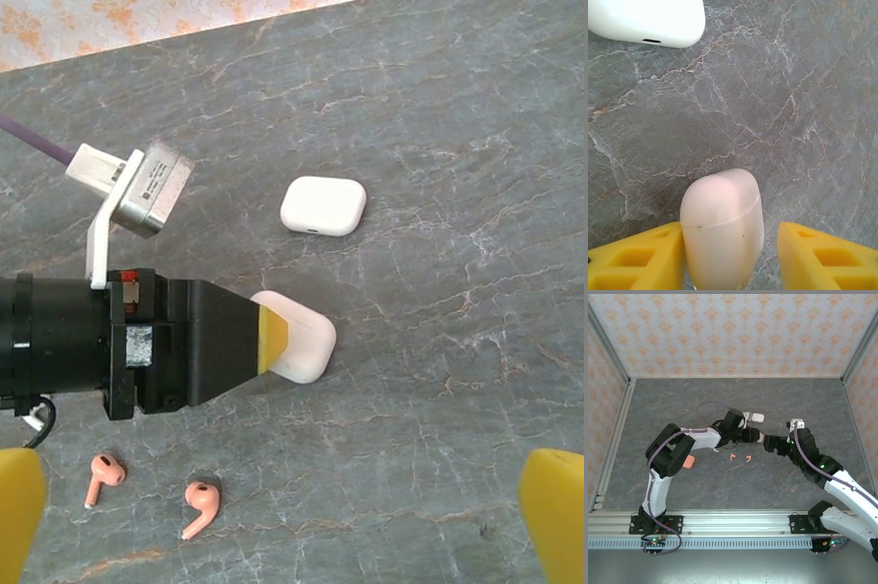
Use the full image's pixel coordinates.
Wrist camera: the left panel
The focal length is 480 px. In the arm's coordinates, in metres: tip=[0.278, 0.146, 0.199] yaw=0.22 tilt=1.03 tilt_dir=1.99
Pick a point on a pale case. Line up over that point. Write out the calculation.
Pale case: at (305, 349)
Where the gripper would land: (393, 538)
Offset right in the image: about -0.037 m
Offset up in the image: about 0.100 m
Image right, in the arm's axes = (cos(yaw), sin(yaw)) = (cos(0.22), sin(0.22)) = (0.976, 0.218)
Image up, in the arm's axes = (-sin(yaw), cos(yaw)) = (-0.218, 0.976)
Move = offset right * image right + offset up * image up = -0.037 * (0.976, 0.218) + 0.100 * (-0.218, 0.976) = (-0.058, 0.090) m
New position = tip + move = (0.278, 0.146) + (-0.058, 0.090) = (0.220, 0.236) m
Length of the move = sqrt((-0.058)^2 + 0.090^2) = 0.107 m
Lined up before moving (within 0.02 m)? 0.107 >= 0.02, so no
